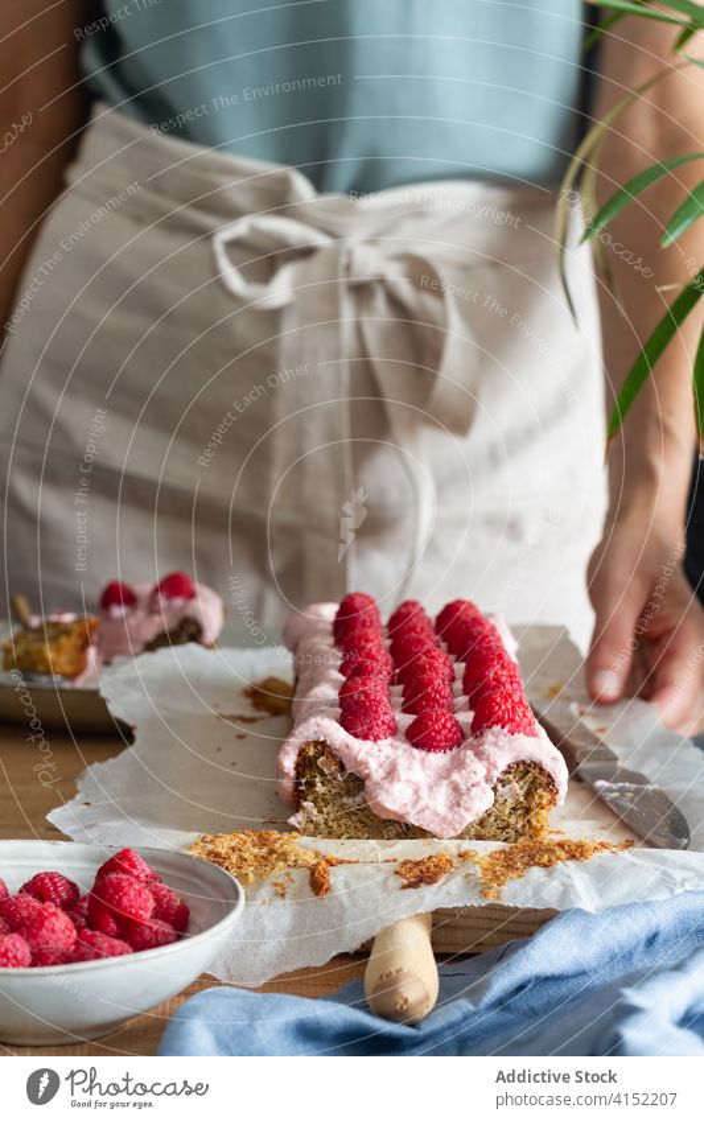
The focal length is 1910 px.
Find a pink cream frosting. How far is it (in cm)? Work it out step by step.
Position in the image: (395, 759)
Endpoints: (297, 688), (562, 799)
Apparent size = sqrt((562 - 297)^2 + (799 - 688)^2) = 287 px
Real size ≈ 11.8 cm
Distance from the camera = focal length * real size / apparent size = 1910 * 11.8 / 287 = 78.5 cm
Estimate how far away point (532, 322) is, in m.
1.206
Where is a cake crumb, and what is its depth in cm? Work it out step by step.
Position in the image: (534, 858)
Endpoints: (480, 873), (632, 841)
Apparent size = sqrt((632 - 480)^2 + (873 - 841)^2) = 155 px
Real size ≈ 6.0 cm
Distance from the camera = focal length * real size / apparent size = 1910 * 6.0 / 155 = 73.9 cm
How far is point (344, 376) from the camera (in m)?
1.160
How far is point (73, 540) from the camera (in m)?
1.250
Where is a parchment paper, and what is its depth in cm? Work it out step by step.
Position in the image: (239, 791)
Endpoints: (81, 781), (699, 828)
Apparent size = sqrt((699 - 81)^2 + (828 - 781)^2) = 620 px
Real size ≈ 27.2 cm
Distance from the camera = focal length * real size / apparent size = 1910 * 27.2 / 620 = 83.8 cm
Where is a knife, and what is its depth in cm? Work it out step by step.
Position in the image: (622, 787)
Endpoints: (536, 712), (687, 847)
Apparent size = sqrt((687 - 536)^2 + (847 - 712)^2) = 203 px
Real size ≈ 8.8 cm
Distance from the camera = focal length * real size / apparent size = 1910 * 8.8 / 203 = 82.8 cm
